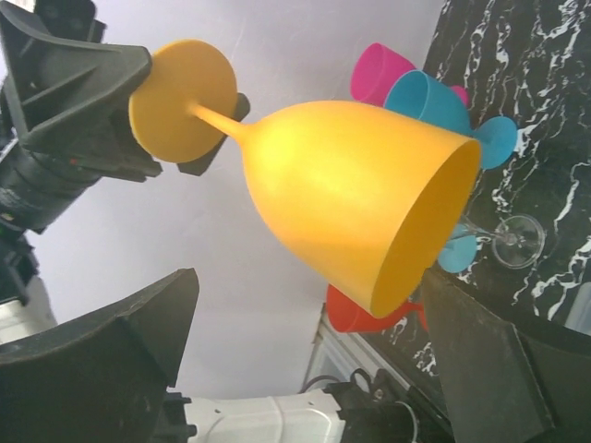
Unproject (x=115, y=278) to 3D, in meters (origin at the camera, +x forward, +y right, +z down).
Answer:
(0.692, -0.305, 0.097)

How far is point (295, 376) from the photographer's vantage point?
0.888 meters

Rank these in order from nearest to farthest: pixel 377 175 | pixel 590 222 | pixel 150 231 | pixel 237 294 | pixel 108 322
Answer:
pixel 108 322
pixel 377 175
pixel 590 222
pixel 150 231
pixel 237 294

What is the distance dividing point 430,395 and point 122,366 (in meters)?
0.570

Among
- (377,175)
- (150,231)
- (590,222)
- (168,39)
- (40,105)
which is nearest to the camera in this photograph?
(377,175)

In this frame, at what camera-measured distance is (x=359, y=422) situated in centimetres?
50.5

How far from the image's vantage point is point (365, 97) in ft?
1.837

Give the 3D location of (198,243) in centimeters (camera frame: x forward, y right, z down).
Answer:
(72.8, -17.4, 3.9)

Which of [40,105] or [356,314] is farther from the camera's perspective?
[356,314]

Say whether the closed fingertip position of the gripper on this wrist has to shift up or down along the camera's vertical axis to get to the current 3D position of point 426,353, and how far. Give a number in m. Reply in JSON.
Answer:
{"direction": "down", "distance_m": 0.177}

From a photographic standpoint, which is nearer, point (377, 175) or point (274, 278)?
point (377, 175)

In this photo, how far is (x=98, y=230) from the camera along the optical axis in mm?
662

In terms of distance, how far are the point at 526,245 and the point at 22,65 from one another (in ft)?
1.676

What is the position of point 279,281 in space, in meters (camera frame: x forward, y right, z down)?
(0.809, -0.032, 0.120)

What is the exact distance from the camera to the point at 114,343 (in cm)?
8.9

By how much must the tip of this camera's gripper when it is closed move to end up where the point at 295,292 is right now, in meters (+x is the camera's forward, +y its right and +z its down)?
(0.681, -0.003, 0.126)

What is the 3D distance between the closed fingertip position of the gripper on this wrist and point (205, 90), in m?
0.150

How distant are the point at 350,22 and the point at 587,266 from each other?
0.554 metres

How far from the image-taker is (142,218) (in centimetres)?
68.1

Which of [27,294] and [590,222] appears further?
[590,222]

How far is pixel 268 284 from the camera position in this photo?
31.56 inches

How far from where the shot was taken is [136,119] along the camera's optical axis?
0.731ft

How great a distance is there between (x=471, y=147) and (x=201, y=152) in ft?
0.574

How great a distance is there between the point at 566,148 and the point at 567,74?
94 millimetres

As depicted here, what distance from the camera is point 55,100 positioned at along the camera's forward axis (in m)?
0.228

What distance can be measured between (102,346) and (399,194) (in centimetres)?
9.4

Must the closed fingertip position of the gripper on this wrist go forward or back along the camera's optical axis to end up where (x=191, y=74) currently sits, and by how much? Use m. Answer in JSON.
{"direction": "forward", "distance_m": 0.084}
